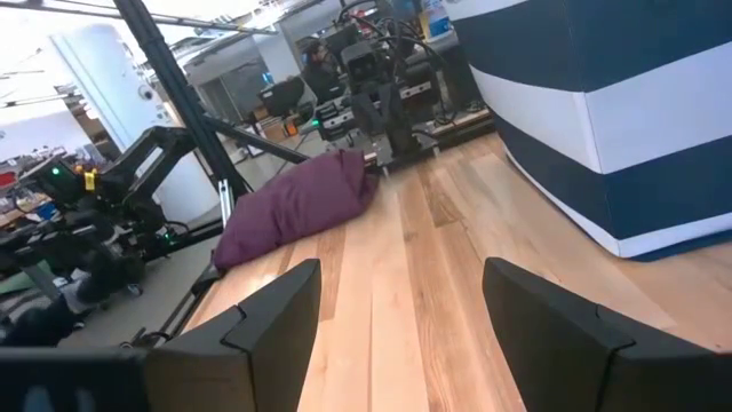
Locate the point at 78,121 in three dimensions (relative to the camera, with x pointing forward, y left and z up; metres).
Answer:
(4.103, 3.237, 0.958)

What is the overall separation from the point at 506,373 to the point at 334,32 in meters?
0.519

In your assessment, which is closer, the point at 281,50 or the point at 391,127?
the point at 391,127

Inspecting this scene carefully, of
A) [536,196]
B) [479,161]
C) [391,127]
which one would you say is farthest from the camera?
[391,127]

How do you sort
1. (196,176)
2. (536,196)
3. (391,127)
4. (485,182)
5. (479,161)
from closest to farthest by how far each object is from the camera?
(536,196)
(485,182)
(479,161)
(391,127)
(196,176)

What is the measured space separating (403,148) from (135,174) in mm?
595

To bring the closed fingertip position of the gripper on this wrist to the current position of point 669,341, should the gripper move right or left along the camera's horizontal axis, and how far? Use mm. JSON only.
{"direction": "right", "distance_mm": 39}

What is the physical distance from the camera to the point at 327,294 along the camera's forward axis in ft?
1.444

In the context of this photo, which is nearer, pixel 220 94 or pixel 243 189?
pixel 243 189

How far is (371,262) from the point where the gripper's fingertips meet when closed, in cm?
36.7

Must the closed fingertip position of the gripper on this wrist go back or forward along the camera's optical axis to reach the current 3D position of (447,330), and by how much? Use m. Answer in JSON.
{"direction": "forward", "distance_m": 0.202}

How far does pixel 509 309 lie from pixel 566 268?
27.1 centimetres

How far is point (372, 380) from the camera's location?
11.56 inches

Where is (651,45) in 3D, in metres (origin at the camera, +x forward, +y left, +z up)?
(0.225, -0.174, 0.099)

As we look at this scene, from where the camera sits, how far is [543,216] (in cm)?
41.2

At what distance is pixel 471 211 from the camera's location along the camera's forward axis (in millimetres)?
492

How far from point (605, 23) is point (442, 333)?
0.813 ft

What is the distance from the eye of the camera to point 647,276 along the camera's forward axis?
282 millimetres

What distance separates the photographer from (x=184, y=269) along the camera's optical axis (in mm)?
712

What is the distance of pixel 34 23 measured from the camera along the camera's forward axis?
3.282 meters

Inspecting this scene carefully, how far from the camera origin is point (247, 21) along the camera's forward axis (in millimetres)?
4325

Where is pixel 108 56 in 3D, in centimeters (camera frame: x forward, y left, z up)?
(340.6, 241.0, 140.1)

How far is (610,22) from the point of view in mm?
219

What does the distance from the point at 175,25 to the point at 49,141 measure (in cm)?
186.6

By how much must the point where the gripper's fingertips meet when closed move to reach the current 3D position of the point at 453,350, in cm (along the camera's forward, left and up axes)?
(18.1, -5.7, -9.4)

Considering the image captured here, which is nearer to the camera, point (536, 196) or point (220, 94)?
point (536, 196)

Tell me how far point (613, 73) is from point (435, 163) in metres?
0.475
